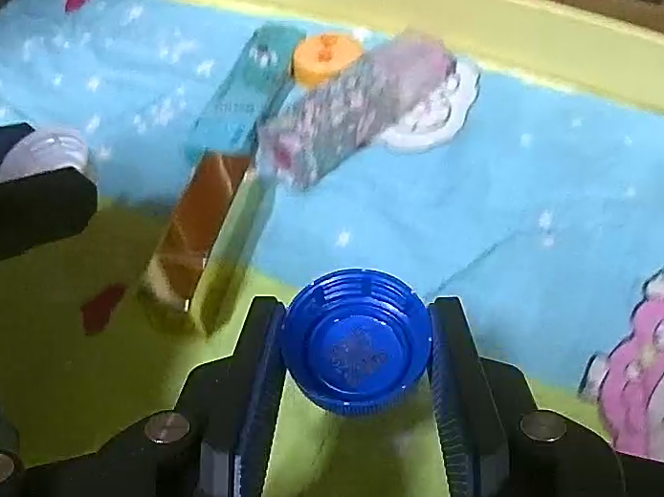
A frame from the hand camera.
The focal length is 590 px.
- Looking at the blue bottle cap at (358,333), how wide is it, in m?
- Just about 0.029 metres.
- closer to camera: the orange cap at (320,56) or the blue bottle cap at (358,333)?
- The closer one is the blue bottle cap.
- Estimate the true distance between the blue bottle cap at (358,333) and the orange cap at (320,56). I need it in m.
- The distance is about 0.149 metres.
